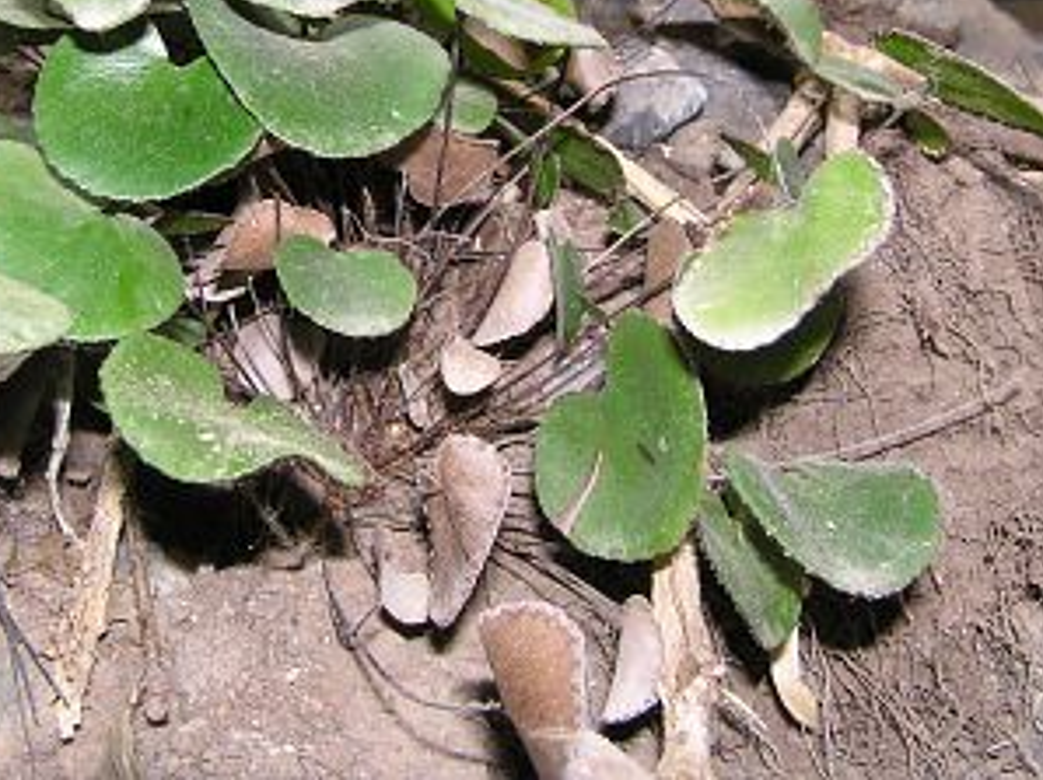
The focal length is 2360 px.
Hey, how wide's the rock at pixel (652, 99), in centimetres? Number only. 1.8
How big is the fallen leaf fragment at pixel (463, 522) along its longest side, in centimetres? Number only. 2.6
which is nearer, the fallen leaf fragment at pixel (463, 522) or the rock at pixel (652, 99) fallen leaf fragment
